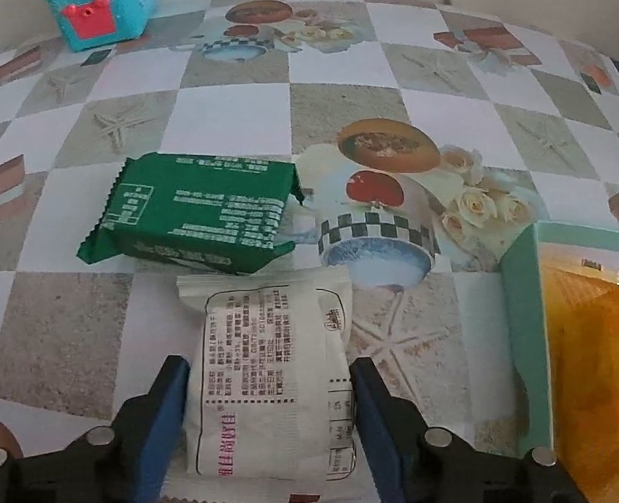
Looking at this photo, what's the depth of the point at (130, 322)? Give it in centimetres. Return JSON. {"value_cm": 13}
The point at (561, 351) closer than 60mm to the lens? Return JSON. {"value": false}
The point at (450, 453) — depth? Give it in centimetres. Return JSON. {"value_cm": 7}
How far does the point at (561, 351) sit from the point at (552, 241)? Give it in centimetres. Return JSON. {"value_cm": 4}
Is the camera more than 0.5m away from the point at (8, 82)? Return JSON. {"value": false}
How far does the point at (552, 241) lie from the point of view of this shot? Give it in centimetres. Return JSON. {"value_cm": 13}
